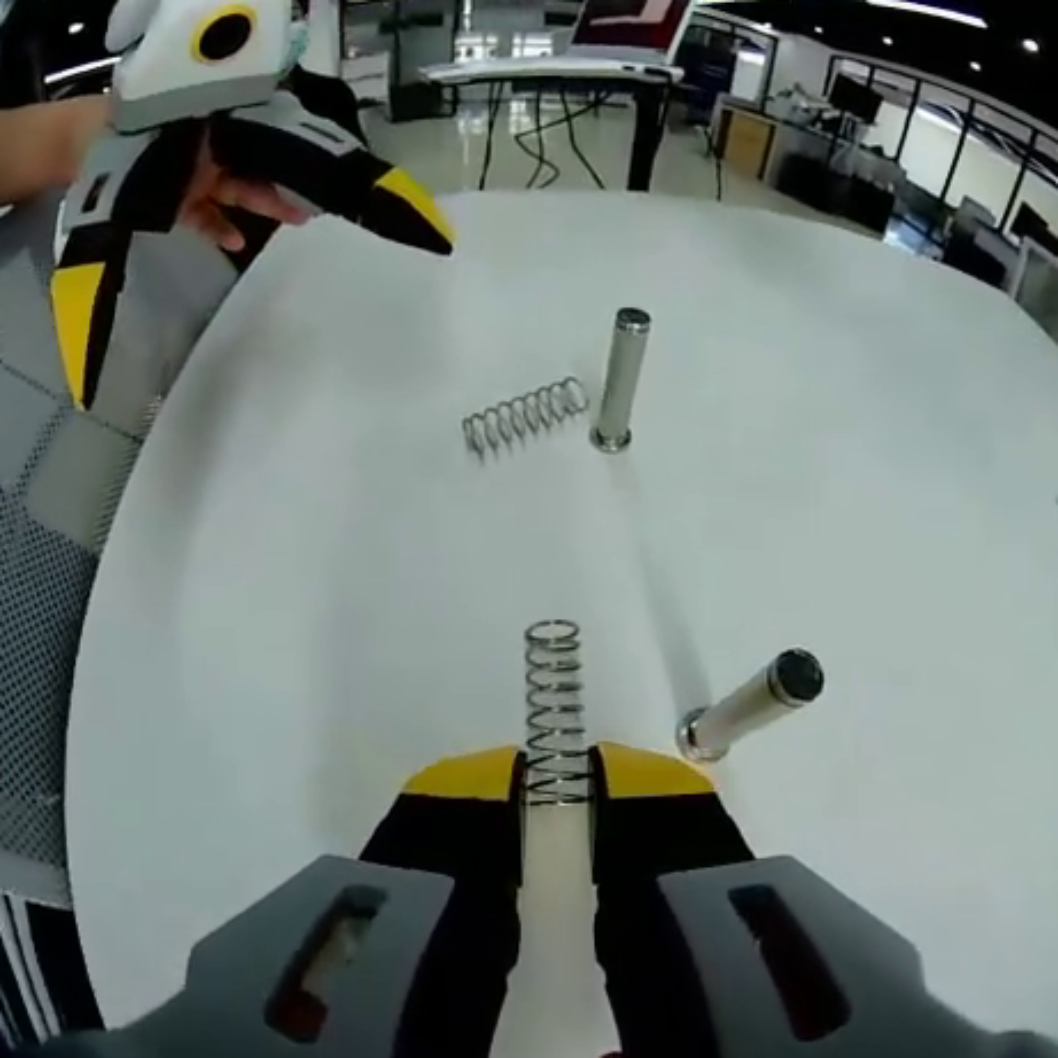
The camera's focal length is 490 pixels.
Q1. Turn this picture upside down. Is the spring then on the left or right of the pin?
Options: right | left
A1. right

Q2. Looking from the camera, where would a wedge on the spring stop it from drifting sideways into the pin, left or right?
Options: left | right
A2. right

